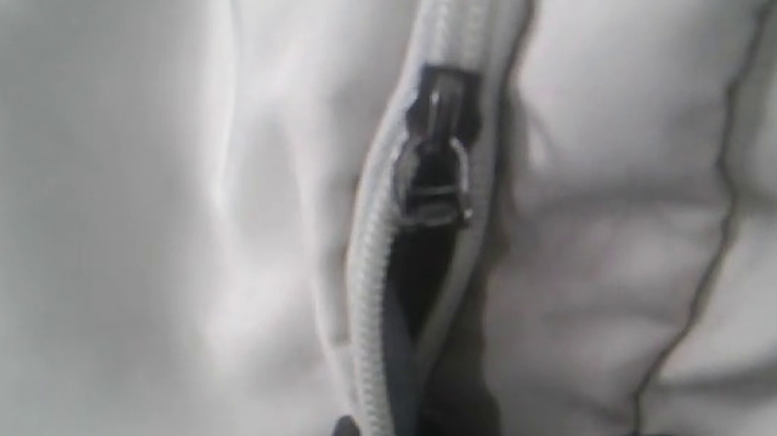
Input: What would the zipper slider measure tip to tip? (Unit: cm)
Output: ~2.4 centimetres
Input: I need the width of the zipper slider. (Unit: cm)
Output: ~1.0 centimetres
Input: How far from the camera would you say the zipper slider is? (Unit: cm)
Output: ~10.5 centimetres
